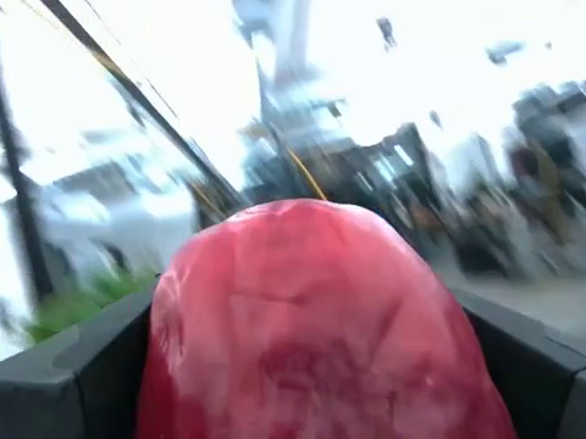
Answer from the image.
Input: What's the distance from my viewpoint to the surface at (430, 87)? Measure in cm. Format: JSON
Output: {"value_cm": 423}
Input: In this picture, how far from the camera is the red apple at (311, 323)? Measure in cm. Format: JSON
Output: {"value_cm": 7}
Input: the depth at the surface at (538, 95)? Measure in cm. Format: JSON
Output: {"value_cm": 405}
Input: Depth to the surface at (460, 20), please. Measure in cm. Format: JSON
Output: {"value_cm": 404}
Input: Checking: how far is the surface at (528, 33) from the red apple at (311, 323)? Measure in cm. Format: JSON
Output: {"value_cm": 486}
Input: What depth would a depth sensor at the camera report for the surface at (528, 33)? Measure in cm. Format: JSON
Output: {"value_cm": 396}
